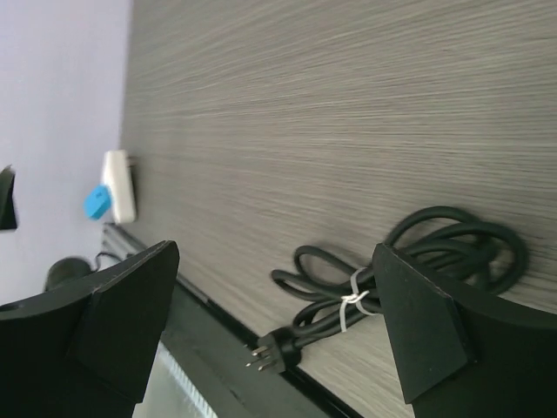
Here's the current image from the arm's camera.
Query: Can you tell me which is farther away, the spot at (x=462, y=164) or the spot at (x=251, y=192)?
Result: The spot at (x=251, y=192) is farther.
Query: Let me check the distance from the spot at (x=344, y=144) to the spot at (x=341, y=216). [cm]
Result: approx 5.4 cm
Query: Would you say the spot at (x=31, y=338) or the spot at (x=341, y=216) is farther from the camera?
Result: The spot at (x=341, y=216) sits farther back.
Query: how far away is the spot at (x=344, y=144) from the camera in this shot
[cm]
Result: 26.0 cm from the camera.
